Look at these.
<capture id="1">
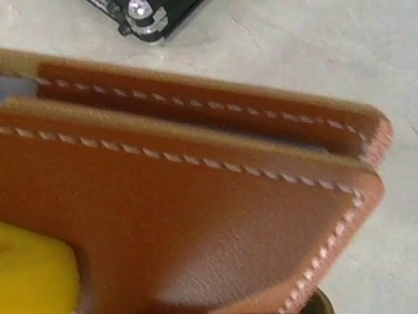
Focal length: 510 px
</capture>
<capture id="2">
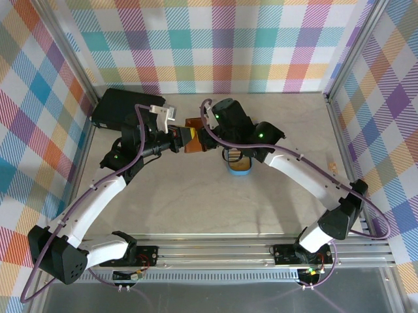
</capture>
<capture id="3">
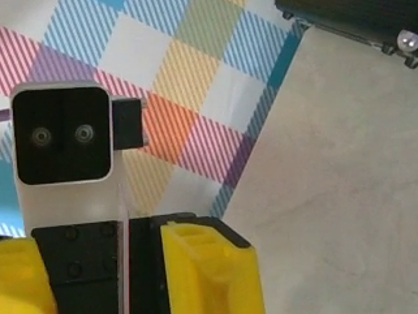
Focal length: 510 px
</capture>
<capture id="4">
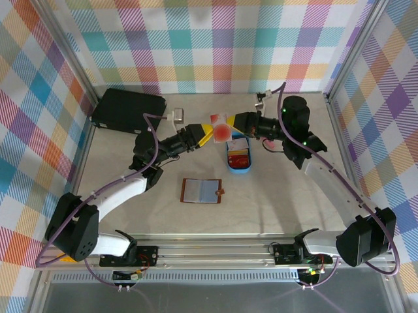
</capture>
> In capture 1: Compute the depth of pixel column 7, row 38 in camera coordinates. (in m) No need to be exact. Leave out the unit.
0.55
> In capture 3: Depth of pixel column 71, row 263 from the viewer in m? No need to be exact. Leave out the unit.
0.21
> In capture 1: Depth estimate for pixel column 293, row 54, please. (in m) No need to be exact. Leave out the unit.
0.47
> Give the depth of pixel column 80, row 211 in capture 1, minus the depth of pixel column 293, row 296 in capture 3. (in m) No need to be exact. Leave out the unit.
-0.51
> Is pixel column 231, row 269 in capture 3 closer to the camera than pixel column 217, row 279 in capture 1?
no
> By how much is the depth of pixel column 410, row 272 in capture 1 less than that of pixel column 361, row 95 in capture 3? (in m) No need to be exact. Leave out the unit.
0.24
